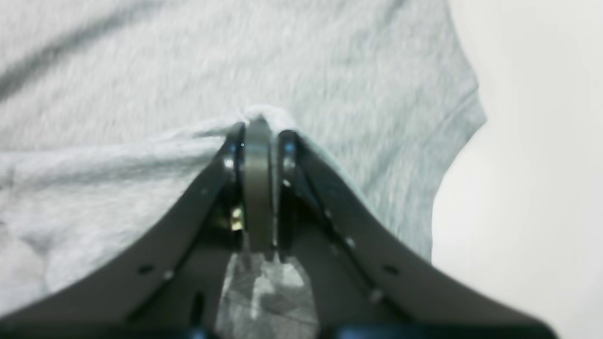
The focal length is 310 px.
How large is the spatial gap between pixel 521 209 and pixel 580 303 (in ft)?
0.20

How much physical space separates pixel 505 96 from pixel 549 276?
11.6 cm

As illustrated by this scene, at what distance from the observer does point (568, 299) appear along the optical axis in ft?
0.61

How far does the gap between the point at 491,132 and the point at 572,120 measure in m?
0.06

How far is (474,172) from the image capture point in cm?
20.1

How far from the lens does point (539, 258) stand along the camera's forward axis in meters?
0.19

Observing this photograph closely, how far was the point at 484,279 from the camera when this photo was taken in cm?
18.9

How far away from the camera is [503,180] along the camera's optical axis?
20.1 centimetres

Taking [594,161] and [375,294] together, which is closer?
[375,294]

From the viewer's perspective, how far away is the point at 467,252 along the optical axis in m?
0.19

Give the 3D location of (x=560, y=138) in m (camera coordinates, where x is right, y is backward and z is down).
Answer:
(0.170, -0.206, -0.020)

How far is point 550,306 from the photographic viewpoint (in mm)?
185

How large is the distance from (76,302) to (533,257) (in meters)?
0.23

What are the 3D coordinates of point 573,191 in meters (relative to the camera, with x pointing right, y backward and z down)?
(0.173, -0.201, 0.014)

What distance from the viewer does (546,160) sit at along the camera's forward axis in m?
0.20

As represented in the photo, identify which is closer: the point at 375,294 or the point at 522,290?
the point at 375,294

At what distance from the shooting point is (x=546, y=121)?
209mm

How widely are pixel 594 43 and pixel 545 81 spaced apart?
1.99 inches

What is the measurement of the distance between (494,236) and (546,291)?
4.1cm

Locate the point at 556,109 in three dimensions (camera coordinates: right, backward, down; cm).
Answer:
(17.1, -21.1, -4.1)
